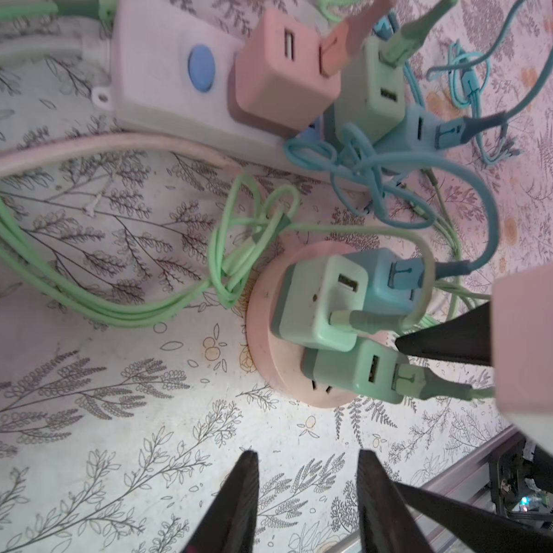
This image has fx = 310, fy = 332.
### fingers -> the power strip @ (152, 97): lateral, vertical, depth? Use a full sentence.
Travel 3 inches to the left, 4 inches up and 4 inches forward.

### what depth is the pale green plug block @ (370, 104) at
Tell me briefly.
Its depth is about 6 inches.

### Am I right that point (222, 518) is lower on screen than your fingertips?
Yes.

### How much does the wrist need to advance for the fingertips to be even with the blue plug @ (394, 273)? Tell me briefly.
3 inches more.

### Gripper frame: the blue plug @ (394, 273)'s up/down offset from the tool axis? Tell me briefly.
About 1 inch up.

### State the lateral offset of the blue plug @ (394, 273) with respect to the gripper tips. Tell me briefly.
2 inches to the right, roughly.

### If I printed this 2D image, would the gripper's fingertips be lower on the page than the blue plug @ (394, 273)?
Yes.

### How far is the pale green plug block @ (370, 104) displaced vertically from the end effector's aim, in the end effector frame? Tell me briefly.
Just 4 inches up.

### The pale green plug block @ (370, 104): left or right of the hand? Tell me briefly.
Should be right.

